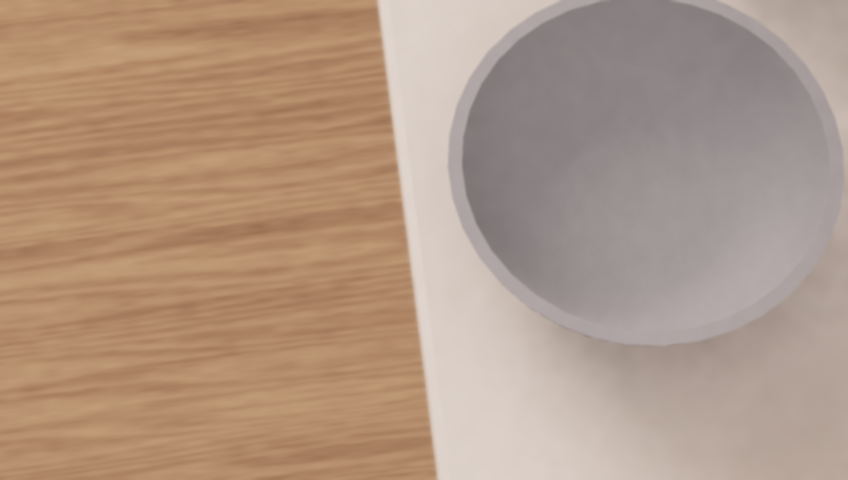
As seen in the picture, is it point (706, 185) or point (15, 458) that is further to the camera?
point (15, 458)

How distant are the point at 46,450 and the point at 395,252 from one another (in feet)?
0.744

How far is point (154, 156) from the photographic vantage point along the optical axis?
1097 mm

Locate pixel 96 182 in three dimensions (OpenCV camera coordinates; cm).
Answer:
(-19.3, -3.4, 109.2)

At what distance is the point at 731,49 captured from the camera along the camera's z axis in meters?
0.406

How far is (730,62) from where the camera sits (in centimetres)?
40.8

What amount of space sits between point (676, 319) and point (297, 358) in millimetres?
671

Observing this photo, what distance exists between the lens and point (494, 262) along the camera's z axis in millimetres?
381

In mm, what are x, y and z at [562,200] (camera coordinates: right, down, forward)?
(31, -9, 409)

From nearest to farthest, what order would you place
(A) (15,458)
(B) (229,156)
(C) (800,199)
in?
(C) (800,199) < (A) (15,458) < (B) (229,156)

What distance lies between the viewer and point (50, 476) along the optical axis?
3.360ft

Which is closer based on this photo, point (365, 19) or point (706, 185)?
point (706, 185)

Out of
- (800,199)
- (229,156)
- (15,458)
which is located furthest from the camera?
(229,156)

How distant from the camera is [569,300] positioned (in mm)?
394

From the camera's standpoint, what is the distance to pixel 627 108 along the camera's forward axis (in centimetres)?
41.7

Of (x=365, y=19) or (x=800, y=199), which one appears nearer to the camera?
(x=800, y=199)

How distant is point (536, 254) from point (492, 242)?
1.6 cm

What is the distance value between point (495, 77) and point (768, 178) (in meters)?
0.064

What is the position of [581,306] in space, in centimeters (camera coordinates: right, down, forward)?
(3.3, 1.4, 39.3)

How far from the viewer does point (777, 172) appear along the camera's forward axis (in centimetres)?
40.4

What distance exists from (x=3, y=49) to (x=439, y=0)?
29.23 inches

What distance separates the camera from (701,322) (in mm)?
384

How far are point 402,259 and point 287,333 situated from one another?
3.12 inches
